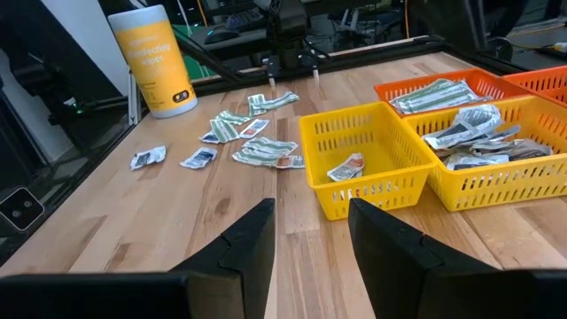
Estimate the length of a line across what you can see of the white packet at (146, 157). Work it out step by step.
Physical span ≈ 5.6 cm
Edges: (131, 162), (165, 152)
Apparent span = sqrt((165 - 131)^2 + (162 - 152)^2) = 35 px
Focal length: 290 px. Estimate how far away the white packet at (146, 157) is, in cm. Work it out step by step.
Distance from the camera = focal length * physical span / apparent span = 290 * 5.6 / 35 = 46.4 cm
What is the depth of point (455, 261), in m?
0.061
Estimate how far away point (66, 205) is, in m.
0.409
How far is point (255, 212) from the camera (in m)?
0.093
